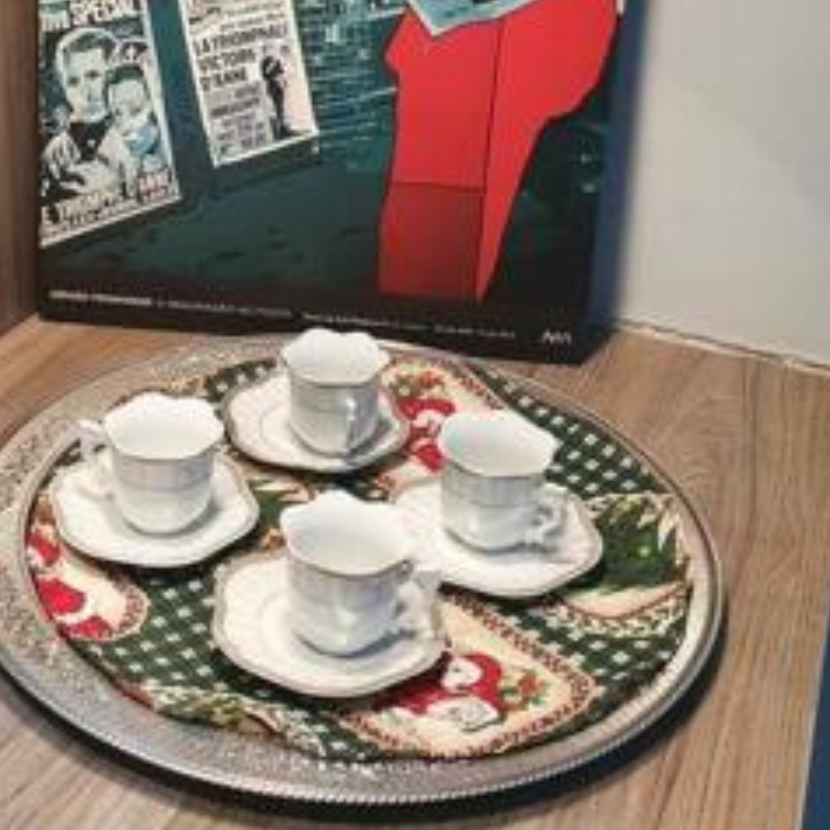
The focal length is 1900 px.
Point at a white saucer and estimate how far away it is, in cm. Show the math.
Pixel: (285, 649)
Opposite edges: (215, 600), (418, 674)
Span in the image = sqrt((418 - 215)**2 + (674 - 600)**2) = 216 px
Physical span ~ 10.8 cm
Distance = focal length * physical span / span in the image = 1900 * 10.8 / 216 = 95.0 cm
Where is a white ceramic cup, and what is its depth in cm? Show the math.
Pixel: (355, 576)
Opposite edges: (295, 506), (407, 632)
Span in the image = sqrt((407 - 295)**2 + (632 - 506)**2) = 169 px
Physical span ~ 8.3 cm
Distance = focal length * physical span / span in the image = 1900 * 8.3 / 169 = 93.3 cm
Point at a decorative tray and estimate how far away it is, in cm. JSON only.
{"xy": [390, 737], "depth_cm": 90.0}
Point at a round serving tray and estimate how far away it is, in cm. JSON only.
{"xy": [229, 751], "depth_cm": 89.0}
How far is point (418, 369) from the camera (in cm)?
122.8
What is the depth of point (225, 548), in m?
1.027
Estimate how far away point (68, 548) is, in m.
1.029
